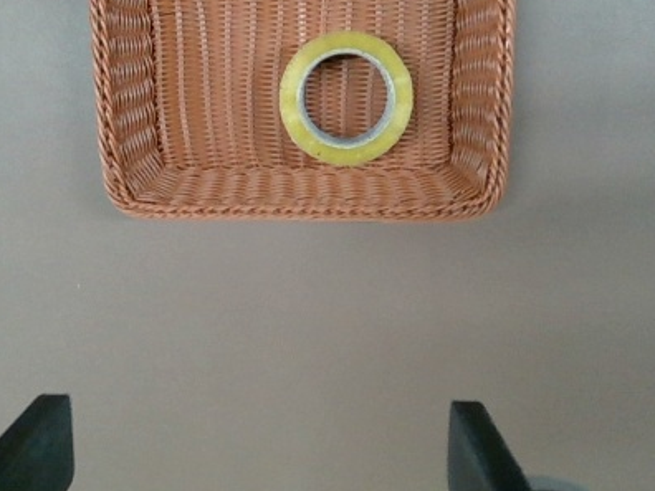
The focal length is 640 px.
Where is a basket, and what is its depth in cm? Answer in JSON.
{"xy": [134, 88], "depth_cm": 57.2}
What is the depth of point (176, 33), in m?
0.585
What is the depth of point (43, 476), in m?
0.134
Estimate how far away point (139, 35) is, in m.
0.572
